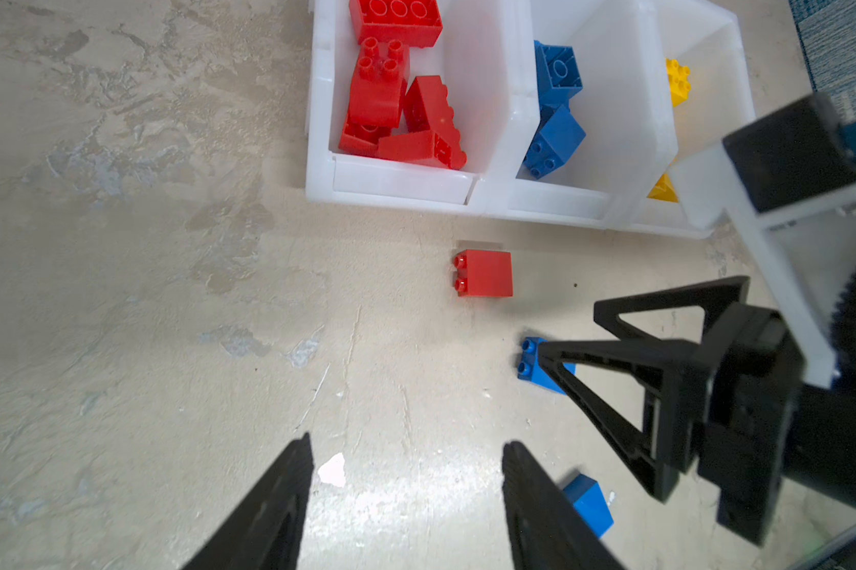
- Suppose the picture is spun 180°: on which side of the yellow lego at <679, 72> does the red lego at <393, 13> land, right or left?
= right
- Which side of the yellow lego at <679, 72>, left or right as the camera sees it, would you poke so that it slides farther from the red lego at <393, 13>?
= left
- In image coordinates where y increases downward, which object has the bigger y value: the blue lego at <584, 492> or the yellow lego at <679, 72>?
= the blue lego
